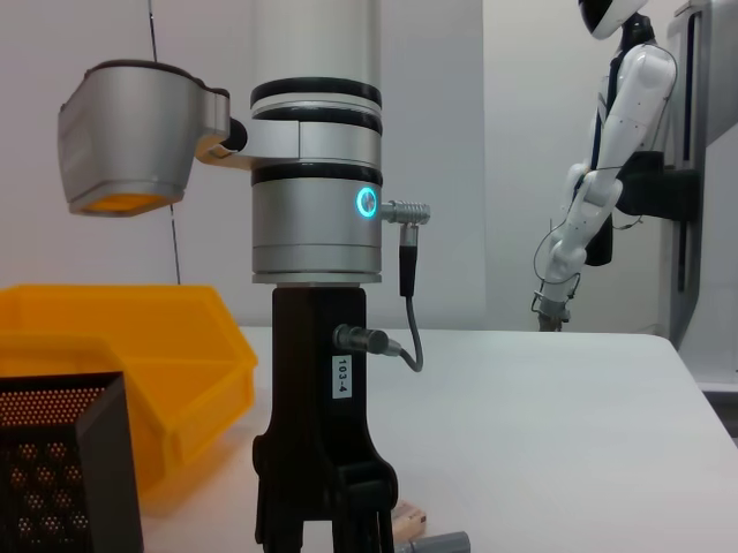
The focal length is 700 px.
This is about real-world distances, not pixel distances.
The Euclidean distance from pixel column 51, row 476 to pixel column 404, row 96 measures 0.61 meters.
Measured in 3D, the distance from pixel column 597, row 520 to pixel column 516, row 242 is 2.15 meters.
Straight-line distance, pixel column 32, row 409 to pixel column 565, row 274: 1.81 meters.
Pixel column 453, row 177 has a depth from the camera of 0.83 meters.
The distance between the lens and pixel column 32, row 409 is 0.39 meters.
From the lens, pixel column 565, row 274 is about 2.03 meters away.
